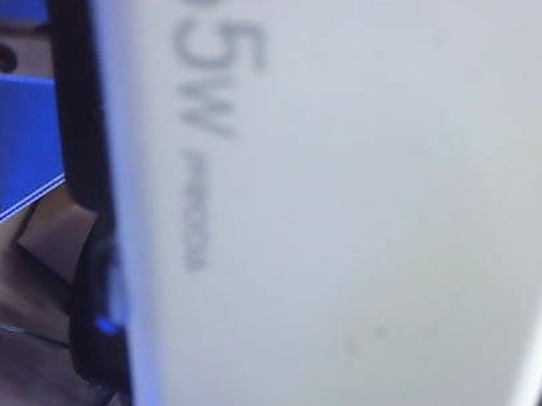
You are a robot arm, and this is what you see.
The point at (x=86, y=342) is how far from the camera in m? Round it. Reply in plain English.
1.27 m.
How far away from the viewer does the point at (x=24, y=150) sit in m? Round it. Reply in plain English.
Roughly 0.69 m.
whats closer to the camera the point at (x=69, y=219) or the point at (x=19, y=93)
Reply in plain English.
The point at (x=19, y=93) is nearer.
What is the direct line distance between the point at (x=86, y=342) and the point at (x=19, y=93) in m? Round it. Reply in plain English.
Just about 0.74 m.
